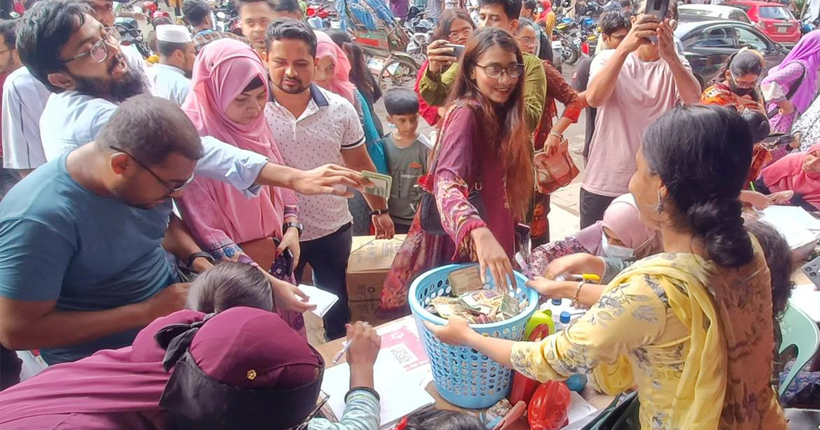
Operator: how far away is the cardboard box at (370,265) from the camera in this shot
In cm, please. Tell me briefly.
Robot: About 232 centimetres from the camera.
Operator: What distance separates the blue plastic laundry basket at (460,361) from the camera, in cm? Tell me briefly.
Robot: I'd say 135 centimetres.
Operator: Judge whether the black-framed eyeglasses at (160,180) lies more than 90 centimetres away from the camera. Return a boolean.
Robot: True
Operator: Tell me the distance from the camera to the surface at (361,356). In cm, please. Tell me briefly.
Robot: Roughly 138 centimetres.
